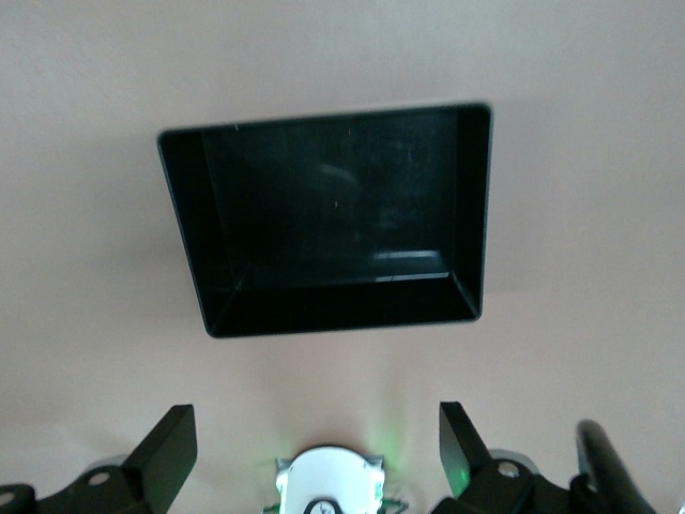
Operator: Camera-to-box @ [333, 305] range?
Robot: 526 millimeters
Operator: Using depth, how far is the spot at [106, 153] from the spot at [253, 496]?
Robot: 636 millimeters
Operator: I wonder if the spot at [191, 127] is further away from the camera than the spot at [233, 397]. Return a boolean.
Robot: false
